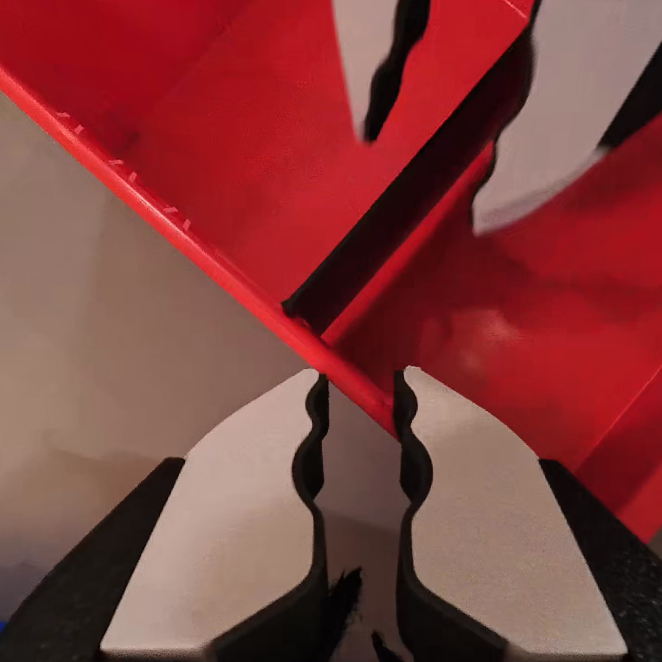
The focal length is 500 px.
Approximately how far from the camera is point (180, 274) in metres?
0.25

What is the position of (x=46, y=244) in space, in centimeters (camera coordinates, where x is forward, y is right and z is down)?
(25.6, -13.4, -3.7)

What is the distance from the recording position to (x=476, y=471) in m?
0.09

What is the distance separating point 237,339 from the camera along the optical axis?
24.2cm

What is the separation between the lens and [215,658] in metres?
0.06

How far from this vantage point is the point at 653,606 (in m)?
0.06

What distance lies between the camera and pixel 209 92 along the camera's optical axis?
0.868ft

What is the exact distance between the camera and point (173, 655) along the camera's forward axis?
0.06 m

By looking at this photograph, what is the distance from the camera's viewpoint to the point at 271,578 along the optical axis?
6.7 cm

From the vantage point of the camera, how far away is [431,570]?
0.222 feet
